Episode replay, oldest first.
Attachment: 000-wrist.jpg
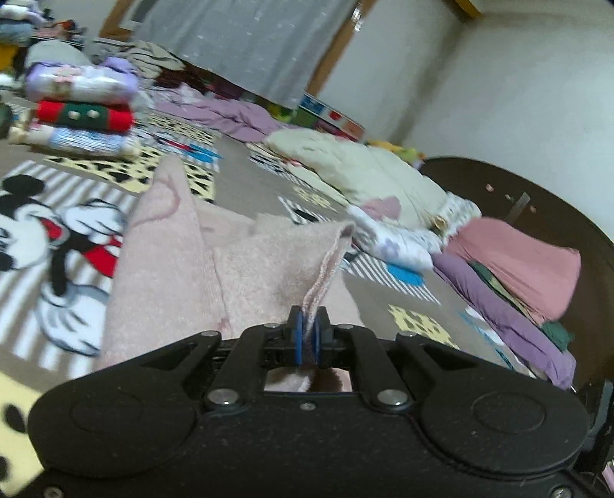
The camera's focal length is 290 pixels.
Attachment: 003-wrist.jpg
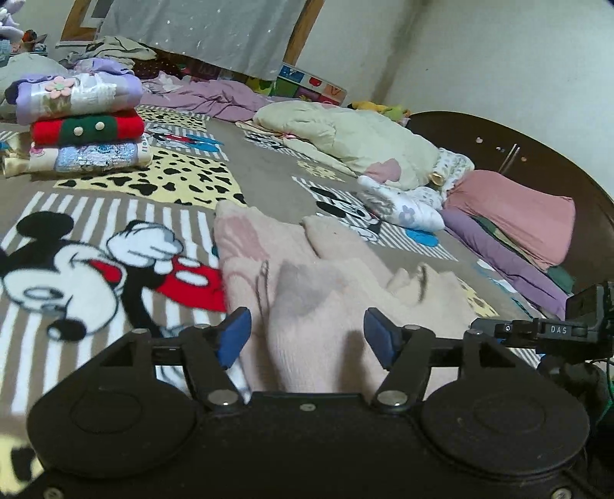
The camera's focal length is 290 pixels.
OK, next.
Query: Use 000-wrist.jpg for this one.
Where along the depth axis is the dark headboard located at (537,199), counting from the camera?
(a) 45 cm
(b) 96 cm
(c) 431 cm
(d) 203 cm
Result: b
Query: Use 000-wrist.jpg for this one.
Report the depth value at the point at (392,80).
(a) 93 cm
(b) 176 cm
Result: b
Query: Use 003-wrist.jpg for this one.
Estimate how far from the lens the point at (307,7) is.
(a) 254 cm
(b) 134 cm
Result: b
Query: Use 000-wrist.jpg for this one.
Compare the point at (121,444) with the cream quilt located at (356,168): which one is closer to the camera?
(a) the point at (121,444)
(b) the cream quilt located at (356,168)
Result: a
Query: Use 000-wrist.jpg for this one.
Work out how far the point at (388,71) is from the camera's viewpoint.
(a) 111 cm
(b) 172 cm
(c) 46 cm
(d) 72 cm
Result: b
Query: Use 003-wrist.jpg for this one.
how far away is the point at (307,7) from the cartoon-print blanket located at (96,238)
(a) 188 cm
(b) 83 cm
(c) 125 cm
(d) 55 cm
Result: a
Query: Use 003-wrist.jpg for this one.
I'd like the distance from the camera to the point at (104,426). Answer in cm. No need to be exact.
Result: 4 cm
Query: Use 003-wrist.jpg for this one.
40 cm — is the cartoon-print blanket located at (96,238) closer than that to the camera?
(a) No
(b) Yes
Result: b
